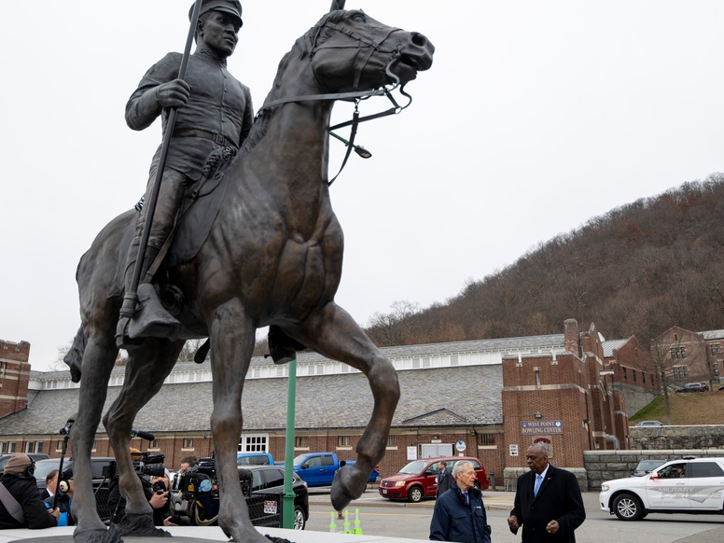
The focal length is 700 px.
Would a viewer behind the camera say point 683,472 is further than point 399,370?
No

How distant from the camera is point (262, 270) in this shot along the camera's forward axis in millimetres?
3995

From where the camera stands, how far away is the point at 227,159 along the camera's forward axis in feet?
15.4

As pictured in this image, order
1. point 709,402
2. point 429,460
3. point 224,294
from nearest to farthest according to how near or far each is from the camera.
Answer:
point 224,294, point 429,460, point 709,402

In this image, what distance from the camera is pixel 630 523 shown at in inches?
753

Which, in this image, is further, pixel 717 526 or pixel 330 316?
pixel 717 526

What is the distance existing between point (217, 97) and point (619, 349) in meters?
72.6

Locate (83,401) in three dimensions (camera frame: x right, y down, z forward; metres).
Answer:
(-2.00, 0.93, 4.97)

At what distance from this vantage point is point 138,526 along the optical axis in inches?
204

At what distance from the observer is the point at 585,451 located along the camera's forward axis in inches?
1358

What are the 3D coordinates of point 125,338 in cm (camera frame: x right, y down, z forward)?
(-146, 41, 428)

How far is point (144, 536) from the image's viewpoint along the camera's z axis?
5106 mm

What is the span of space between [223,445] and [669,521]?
19386mm

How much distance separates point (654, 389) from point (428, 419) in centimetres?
4774

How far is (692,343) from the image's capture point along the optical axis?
3154 inches

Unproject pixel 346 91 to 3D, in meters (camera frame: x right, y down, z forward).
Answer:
(-0.10, -1.11, 4.33)

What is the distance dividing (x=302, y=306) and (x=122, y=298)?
4.81ft

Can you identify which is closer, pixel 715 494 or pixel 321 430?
pixel 715 494

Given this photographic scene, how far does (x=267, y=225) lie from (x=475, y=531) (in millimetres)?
4608

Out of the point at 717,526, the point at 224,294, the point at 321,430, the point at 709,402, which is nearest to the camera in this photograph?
the point at 224,294

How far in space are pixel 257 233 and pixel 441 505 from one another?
13.9 ft

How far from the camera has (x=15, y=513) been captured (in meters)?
6.44

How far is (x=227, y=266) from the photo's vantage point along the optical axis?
4070mm
